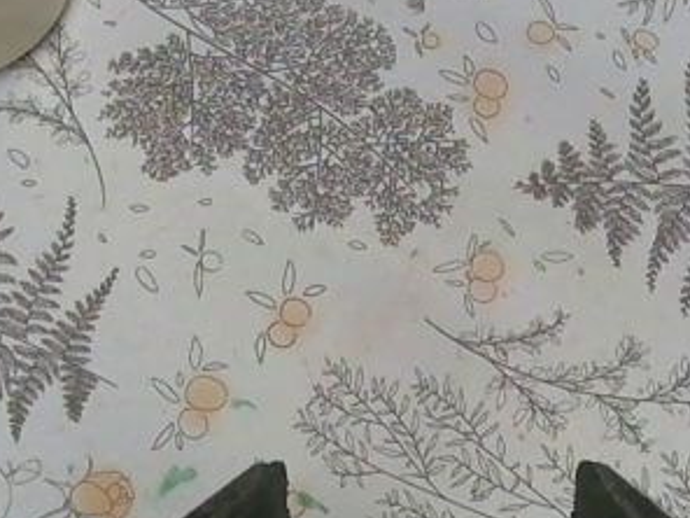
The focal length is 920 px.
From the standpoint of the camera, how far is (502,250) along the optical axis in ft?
0.931

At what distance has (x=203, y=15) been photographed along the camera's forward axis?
0.317 metres

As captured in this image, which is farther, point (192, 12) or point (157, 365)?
point (192, 12)

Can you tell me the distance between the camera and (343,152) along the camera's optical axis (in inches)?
11.74

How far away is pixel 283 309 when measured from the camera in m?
0.287

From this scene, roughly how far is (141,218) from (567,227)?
13.4cm

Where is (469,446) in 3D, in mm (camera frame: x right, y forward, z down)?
(38, 269, 56)

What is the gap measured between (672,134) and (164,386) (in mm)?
177

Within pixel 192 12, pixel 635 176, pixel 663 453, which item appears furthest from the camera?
pixel 192 12

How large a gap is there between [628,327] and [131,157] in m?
0.166

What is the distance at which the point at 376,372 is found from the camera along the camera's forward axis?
0.914 feet

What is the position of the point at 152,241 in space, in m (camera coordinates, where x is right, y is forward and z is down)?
(-0.060, 0.298, -0.005)

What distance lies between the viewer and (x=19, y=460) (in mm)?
285

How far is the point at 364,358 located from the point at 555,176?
0.083 metres

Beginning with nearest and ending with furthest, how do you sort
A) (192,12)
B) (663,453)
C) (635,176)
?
(663,453) → (635,176) → (192,12)

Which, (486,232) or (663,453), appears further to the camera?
(486,232)

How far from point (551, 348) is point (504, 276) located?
2.7cm

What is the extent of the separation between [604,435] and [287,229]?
0.383 feet

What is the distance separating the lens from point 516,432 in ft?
0.880

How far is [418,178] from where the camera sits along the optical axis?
0.293m

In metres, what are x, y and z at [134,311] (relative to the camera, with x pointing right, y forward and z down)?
(-0.065, 0.293, 0.017)

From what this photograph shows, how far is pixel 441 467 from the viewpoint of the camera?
268 millimetres

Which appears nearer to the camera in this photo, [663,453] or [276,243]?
[663,453]
